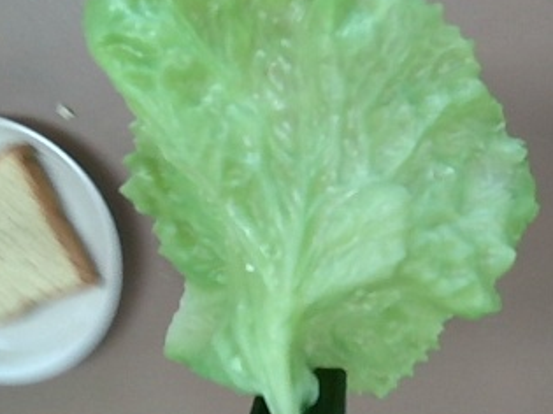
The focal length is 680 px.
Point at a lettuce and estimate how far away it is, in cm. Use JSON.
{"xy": [330, 172], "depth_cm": 15.7}
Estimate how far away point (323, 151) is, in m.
0.157
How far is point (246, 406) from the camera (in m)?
0.514
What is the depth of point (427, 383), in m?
0.498
